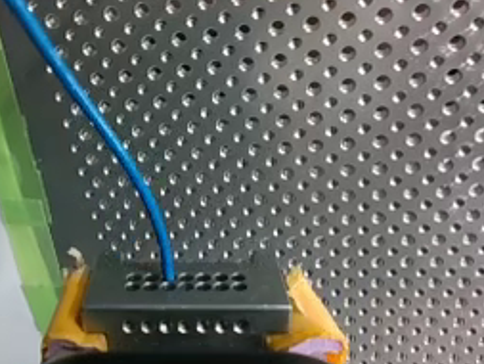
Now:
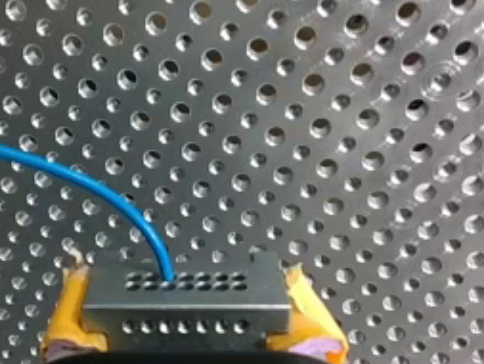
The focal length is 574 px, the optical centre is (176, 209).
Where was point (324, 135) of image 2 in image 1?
[414, 116]
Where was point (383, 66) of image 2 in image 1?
[468, 74]
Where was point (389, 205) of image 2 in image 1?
[450, 171]
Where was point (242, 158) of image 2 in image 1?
[350, 127]
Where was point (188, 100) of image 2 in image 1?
[320, 82]
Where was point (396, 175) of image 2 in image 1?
[460, 150]
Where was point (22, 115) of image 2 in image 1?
[189, 80]
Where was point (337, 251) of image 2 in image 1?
[405, 200]
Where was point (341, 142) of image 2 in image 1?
[425, 123]
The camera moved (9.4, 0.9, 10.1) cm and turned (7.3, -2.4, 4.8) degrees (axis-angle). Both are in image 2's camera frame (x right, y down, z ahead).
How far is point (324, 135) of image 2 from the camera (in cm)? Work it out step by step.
Match in image 1: (414, 116)
Lens distortion: small
Without the rotation = (414, 116) rotated by (-7.3, 2.4, -4.8) degrees = (433, 168)
Shift in x = 433 − 324 = 109 px
Pixels from centre = 433 − 176 = 257 px
Depth = (focal length × move right − pixels from centre × move ahead) ÷ shift = (574 × 9.4 − 257 × 10.1) ÷ 109 = (5395.6 − 2595.7) ÷ 109 = 2799.9 ÷ 109 = 25.7 cm
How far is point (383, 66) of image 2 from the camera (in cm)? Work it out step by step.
Match in image 1: (468, 74)
Lens distortion: small
Without the rotation = (468, 74) rotated by (-7.3, 2.4, -4.8) degrees = (482, 122)
Shift in x = 482 − 383 = 99 px
Pixels from centre = 482 − 176 = 306 px
Depth = (focal length × move right − pixels from centre × move ahead) ÷ shift = (574 × 9.4 − 306 × 10.1) ÷ 99 = (5395.6 − 3090.6) ÷ 99 = 2305 ÷ 99 = 23.3 cm
